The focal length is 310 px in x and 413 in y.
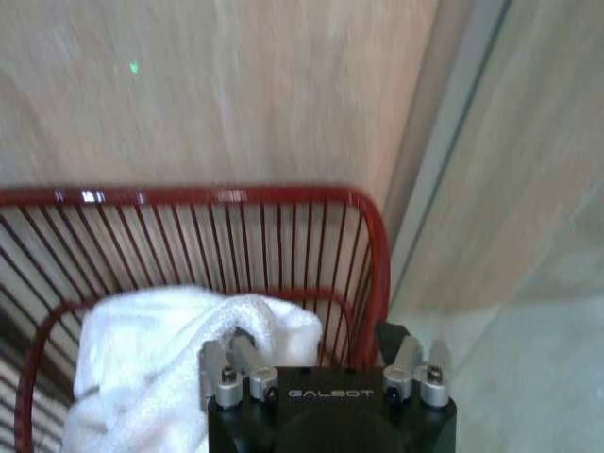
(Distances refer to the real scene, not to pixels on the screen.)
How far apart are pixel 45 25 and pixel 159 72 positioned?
0.248 ft

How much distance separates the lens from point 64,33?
8.74 inches

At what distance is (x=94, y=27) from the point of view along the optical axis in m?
0.221

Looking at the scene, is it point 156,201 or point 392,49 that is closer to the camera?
point 392,49

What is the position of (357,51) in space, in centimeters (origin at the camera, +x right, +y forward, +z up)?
(4.2, 24.5, 11.0)

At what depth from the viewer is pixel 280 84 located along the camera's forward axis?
0.842 feet

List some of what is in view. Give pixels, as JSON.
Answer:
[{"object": "towel", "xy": [156, 344]}]

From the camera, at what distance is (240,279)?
0.389 meters

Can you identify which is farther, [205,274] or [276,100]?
[205,274]

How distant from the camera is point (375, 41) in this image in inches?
9.51

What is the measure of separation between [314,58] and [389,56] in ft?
0.199

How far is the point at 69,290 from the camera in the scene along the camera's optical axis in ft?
1.187

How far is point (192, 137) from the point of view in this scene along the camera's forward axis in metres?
0.275

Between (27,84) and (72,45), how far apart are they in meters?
0.048

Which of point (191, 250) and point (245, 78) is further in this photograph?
point (191, 250)

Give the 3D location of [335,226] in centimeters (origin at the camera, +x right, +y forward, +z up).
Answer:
(3.3, 33.5, 0.7)

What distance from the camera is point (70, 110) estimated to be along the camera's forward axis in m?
0.252

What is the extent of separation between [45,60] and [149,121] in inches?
2.94
